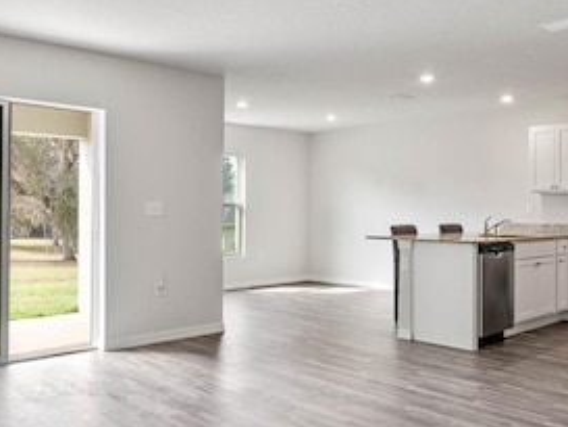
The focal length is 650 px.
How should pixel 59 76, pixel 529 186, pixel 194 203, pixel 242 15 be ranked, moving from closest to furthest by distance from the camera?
pixel 242 15, pixel 59 76, pixel 194 203, pixel 529 186

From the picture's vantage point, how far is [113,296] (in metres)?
5.57

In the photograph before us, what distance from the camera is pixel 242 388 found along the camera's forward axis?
172 inches

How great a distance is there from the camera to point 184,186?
608 centimetres

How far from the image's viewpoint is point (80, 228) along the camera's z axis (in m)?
6.02

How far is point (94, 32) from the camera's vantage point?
15.6 ft

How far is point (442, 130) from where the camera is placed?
907 cm

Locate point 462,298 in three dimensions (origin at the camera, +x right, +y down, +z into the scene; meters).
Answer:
(1.52, 0.72, 5.57)

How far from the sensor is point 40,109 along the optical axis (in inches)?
225

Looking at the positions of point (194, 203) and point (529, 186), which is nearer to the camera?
point (194, 203)

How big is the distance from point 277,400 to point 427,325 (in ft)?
7.21

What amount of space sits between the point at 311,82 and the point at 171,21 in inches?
95.8

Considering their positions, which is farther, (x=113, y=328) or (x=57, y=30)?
(x=113, y=328)

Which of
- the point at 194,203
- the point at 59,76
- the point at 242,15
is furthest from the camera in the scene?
the point at 194,203

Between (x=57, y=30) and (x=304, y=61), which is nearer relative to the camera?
(x=57, y=30)

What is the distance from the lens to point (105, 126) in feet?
18.0

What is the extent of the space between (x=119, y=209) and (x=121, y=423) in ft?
7.67

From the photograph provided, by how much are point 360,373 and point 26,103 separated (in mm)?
3264

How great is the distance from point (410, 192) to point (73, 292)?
5019 millimetres

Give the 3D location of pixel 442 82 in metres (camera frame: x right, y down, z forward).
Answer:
(1.62, -1.35, 6.63)

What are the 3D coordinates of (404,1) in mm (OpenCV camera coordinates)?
(751, -1326, 4024)

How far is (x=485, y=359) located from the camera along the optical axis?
17.1 feet

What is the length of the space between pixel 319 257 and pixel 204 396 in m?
6.68
